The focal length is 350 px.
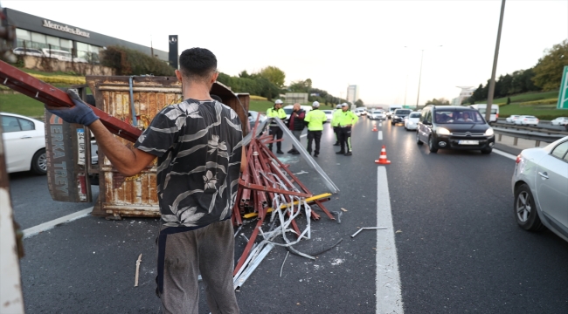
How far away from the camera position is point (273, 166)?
235 inches

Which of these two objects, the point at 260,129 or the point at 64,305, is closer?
the point at 64,305

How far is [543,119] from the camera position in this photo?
176 ft

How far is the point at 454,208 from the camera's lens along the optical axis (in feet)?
19.0

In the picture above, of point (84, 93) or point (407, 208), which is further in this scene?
point (407, 208)

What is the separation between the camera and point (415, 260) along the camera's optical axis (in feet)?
12.7

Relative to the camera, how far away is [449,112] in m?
13.2

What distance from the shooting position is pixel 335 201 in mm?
6160

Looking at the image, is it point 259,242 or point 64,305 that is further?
point 259,242

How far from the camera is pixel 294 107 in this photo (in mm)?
12078

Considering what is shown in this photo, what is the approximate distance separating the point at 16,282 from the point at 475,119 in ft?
46.6

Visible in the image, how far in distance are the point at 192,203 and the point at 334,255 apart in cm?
250

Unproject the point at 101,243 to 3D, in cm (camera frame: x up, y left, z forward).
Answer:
(-104, 218, 421)

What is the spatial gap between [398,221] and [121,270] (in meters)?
3.71

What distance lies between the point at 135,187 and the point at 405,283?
12.1 ft

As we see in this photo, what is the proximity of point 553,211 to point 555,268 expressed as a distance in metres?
0.62

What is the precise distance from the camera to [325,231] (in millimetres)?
4734

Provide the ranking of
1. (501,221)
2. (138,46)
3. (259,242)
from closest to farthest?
(259,242) → (501,221) → (138,46)

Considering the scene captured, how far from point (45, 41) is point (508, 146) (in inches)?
2009

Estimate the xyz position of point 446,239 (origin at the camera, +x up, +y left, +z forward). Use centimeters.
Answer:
(-105, -208, 448)

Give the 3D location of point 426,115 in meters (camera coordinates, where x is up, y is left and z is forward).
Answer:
(1.70, -5.81, 14.36)

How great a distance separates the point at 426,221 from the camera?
5156mm

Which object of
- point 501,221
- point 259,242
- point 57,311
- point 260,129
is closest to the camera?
point 57,311
